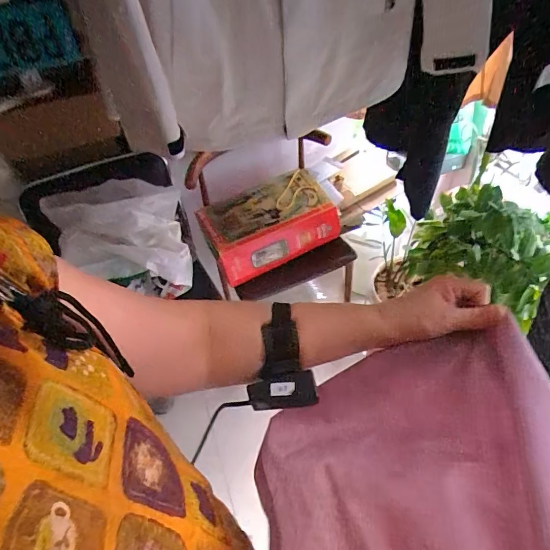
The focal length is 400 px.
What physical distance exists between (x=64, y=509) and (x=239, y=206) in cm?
132.6

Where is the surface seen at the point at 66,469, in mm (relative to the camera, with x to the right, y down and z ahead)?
(-98, 92, 189)

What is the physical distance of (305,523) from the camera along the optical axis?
411 mm

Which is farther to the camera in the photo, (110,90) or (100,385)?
(110,90)

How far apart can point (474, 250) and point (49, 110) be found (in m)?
1.391

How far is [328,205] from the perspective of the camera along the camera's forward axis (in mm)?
1406

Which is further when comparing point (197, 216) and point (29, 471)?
point (197, 216)

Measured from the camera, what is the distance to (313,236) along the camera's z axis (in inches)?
53.80

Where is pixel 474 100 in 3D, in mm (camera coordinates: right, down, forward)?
(678, -594, 1357)

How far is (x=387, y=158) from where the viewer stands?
186.8 cm

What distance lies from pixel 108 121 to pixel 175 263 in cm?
53.6

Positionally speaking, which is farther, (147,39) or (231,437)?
(231,437)

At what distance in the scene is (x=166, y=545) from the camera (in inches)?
7.87

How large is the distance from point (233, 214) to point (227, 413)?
943 mm

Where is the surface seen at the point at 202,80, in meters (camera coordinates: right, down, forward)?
(-0.110, -0.294, 0.606)

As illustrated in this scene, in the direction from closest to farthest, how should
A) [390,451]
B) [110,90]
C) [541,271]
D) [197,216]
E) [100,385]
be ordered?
1. [100,385]
2. [390,451]
3. [110,90]
4. [541,271]
5. [197,216]

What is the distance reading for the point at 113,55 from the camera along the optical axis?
1.688ft

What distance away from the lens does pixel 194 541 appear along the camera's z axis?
0.211 metres

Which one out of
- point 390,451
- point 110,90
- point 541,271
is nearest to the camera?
point 390,451

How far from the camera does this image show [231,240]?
4.320 feet

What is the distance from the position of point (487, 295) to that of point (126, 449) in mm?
378

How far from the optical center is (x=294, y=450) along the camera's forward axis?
462 mm

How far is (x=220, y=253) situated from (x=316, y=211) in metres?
0.351
